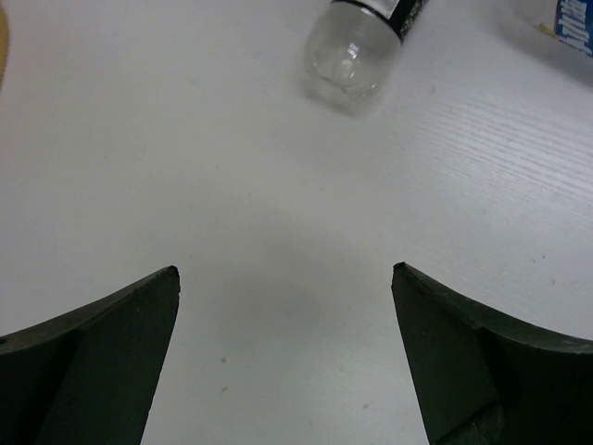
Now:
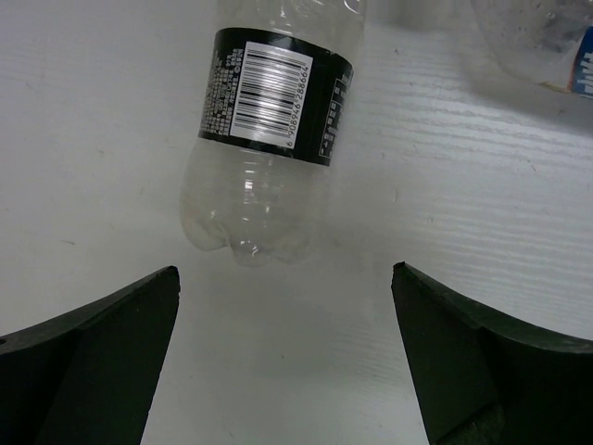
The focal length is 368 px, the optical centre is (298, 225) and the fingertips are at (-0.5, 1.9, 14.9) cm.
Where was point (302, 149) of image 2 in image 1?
[393, 21]
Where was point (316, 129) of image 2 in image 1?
[404, 13]
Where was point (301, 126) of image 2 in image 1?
[397, 7]
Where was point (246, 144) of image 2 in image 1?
[365, 7]
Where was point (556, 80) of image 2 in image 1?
[548, 19]
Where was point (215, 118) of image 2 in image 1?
out of view
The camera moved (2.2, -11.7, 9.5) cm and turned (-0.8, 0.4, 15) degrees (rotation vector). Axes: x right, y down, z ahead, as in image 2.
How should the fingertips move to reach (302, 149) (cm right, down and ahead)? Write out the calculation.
In image 1: (393, 21)
Lens distortion: small
Corrected for the turn = (393, 21) rotated by (0.8, -0.4, -15) degrees = (334, -3)
Disparity in y = -3 - 149 = -152 px
Pixels from centre = -3 - 225 = -228 px
Depth = (focal length * move down - pixels from centre * move ahead) / disparity = (368 * (-11.7) - (-228) * 9.5) / (-152) = (-4305.6 - (-2166)) / (-152) = -2139.6 / (-152) = 14.1 cm
Right of the camera = (x - centre x) * depth / focal length = (302 - 298) * 14.1 / 368 = 0.2 cm
Down from the camera = (y - centre y) * depth / focal length = (149 - 225) * 14.1 / 368 = -2.9 cm
From the fingertips = (right, down, depth) - fingertips = (0.2, -2.9, 14.1) - (-0.5, 1.9, 14.9) = (0.7, -4.8, -0.8) cm
Between the fingers? no
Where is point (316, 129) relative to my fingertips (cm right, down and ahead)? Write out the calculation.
In image 1: (404, 13)
Lens distortion: small
Corrected for the turn = (404, 13) rotated by (0.8, -0.4, -15) degrees = (343, -14)
Disparity in y = -14 - 129 = -143 px
Pixels from centre = -14 - 225 = -239 px
Depth = (focal length * move down - pixels from centre * move ahead) / disparity = (368 * (-11.7) - (-239) * 9.5) / (-143) = (-4305.6 - (-2270.5)) / (-143) = -2035.1 / (-143) = 14.2 cm
Right of the camera = (x - centre x) * depth / focal length = (316 - 298) * 14.2 / 368 = 0.7 cm
Down from the camera = (y - centre y) * depth / focal length = (129 - 225) * 14.2 / 368 = -3.7 cm
From the fingertips = (right, down, depth) - fingertips = (0.7, -3.7, 14.2) - (-0.5, 1.9, 14.9) = (1.2, -5.6, -0.7) cm
Between the fingers? no
